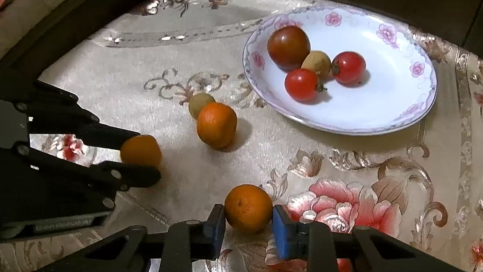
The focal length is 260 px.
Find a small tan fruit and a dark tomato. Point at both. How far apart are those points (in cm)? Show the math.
Small tan fruit: pixel (316, 64), depth ~ 20.9 cm
Dark tomato: pixel (289, 46), depth ~ 21.2 cm
Gap in the image plane ~ 2.9 cm
Depth gap = 21.2 - 20.9 = 0.3 cm
Straight-line distance = sqrt(gap in the image plane**2 + depth gap**2) = sqrt(2.9**2 + 0.3**2) = 2.9 cm
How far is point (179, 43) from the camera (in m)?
0.294
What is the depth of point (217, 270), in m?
0.158
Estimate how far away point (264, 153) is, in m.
0.203
